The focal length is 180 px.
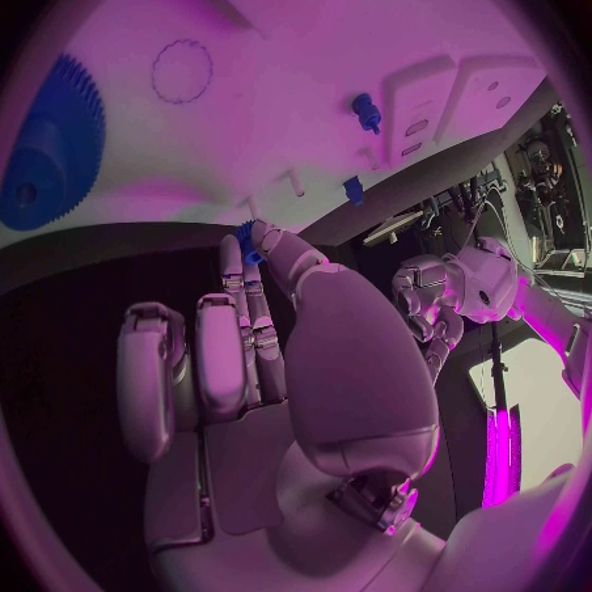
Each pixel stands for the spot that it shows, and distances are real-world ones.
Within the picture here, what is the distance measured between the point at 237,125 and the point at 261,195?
0.248ft

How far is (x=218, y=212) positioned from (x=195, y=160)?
60 mm

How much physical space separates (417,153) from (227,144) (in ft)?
0.690

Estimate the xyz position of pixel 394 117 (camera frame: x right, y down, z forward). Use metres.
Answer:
(0.073, -0.105, 0.093)

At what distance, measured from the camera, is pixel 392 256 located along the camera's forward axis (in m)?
2.095

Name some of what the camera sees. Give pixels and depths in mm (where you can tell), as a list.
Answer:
- large blue gear (47, 149)
- small blue peg (366, 113): 82 mm

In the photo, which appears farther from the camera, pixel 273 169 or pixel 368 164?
pixel 368 164

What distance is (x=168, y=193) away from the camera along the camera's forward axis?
0.085 metres

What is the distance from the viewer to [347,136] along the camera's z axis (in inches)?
4.50

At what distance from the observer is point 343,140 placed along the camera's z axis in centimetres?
11.9

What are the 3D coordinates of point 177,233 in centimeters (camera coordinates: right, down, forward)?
(-10.4, -4.4, 13.1)

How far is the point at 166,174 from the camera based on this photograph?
7.4 centimetres

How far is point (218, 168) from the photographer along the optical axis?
0.305ft

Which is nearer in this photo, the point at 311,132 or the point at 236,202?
the point at 311,132

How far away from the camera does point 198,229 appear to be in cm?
14.6

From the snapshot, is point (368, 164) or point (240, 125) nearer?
point (240, 125)

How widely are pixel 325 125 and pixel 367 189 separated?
171 millimetres

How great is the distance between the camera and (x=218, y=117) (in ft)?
0.205
